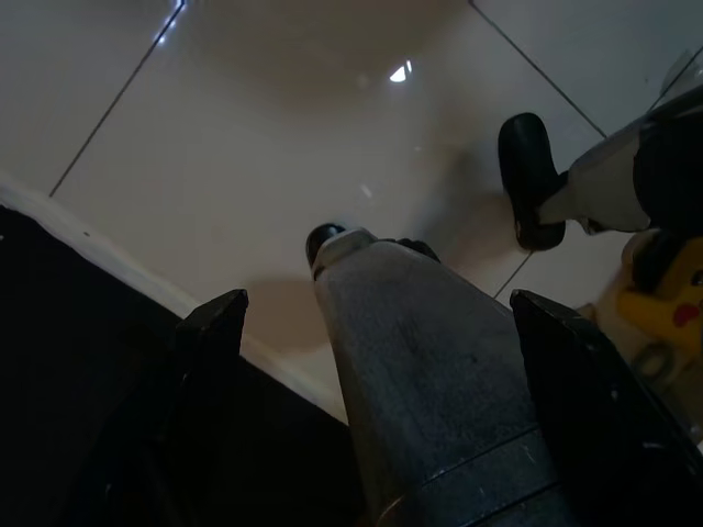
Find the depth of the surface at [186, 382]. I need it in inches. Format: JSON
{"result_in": 2.9}
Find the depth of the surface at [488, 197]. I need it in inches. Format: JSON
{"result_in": 25.5}
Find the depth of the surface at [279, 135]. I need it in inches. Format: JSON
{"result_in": 23.1}
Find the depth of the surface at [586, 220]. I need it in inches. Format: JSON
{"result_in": 19.2}
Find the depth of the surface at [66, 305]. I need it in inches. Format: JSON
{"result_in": 22.9}
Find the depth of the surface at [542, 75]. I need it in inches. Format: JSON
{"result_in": 24.3}
